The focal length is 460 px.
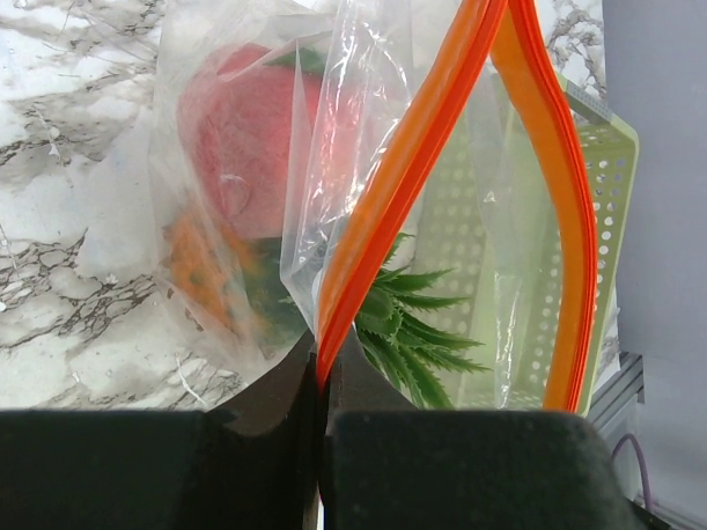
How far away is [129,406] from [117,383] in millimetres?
17

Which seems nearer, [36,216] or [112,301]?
[36,216]

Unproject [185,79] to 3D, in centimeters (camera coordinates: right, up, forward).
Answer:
(-10.2, 11.3, 27.5)

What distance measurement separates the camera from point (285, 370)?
9.8 centimetres

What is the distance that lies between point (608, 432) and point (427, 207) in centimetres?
52.7

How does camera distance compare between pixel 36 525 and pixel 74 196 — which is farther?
pixel 74 196

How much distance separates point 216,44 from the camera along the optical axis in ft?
0.935

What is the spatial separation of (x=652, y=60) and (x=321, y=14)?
45.5cm

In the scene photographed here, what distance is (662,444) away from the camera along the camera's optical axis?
2.393 ft

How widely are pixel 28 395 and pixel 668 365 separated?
2.581ft

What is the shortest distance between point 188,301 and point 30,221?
94 mm

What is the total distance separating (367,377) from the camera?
0.309ft

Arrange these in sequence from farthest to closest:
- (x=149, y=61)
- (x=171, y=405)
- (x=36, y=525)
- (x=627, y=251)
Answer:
(x=627, y=251) → (x=171, y=405) → (x=149, y=61) → (x=36, y=525)

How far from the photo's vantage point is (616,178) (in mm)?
461

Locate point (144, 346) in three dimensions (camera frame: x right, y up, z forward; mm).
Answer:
(-130, -51, 278)

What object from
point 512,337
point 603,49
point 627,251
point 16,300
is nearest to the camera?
point 16,300

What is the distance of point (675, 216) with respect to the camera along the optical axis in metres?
0.591

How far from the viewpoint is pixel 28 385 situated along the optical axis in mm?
245

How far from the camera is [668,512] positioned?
748 millimetres

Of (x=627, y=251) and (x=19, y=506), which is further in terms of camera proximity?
(x=627, y=251)

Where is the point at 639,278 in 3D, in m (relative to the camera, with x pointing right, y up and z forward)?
(0.418, -0.020, 0.660)

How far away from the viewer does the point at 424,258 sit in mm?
395

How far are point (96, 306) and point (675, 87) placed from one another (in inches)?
25.49
